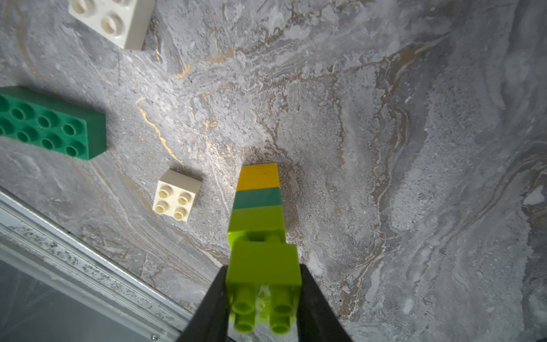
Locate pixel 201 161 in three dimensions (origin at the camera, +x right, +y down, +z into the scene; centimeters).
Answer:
(-5.6, -0.5, 17.0)

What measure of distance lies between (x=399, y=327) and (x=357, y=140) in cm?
29.5

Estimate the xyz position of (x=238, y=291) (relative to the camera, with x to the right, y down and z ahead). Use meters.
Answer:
(-0.011, 0.047, 0.077)

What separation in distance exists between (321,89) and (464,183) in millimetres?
166

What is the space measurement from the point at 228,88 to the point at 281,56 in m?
0.044

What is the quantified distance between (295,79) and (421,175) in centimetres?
14.5

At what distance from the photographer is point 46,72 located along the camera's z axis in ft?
0.458

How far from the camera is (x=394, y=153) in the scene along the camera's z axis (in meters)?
0.168

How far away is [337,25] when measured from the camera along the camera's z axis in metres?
0.129

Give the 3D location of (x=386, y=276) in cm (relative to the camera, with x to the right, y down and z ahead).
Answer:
(14.9, 12.4, 23.4)

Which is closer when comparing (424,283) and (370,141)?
(370,141)

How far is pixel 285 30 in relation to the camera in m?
0.131

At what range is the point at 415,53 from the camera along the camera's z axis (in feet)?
0.447

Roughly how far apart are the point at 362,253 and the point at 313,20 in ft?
0.719

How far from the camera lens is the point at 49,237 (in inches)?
8.07

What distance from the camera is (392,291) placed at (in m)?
0.247

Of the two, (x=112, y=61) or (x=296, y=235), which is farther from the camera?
(x=296, y=235)

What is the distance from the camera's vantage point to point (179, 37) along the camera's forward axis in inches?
5.19

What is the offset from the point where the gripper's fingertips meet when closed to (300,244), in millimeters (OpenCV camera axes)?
(38, 29, 117)

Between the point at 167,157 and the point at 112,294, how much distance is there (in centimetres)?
21.1

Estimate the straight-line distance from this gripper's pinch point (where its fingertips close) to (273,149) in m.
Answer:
0.096

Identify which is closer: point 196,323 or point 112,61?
point 196,323

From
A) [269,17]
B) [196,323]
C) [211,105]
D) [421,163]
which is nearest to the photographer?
[196,323]

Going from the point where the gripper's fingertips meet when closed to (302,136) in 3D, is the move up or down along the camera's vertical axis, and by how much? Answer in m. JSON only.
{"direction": "up", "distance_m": 0.075}

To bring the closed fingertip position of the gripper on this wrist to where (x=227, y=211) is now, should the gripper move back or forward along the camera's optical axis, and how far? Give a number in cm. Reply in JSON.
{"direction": "forward", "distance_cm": 9.9}

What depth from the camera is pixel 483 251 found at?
0.714ft

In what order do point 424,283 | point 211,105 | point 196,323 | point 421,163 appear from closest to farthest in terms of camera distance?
1. point 196,323
2. point 211,105
3. point 421,163
4. point 424,283
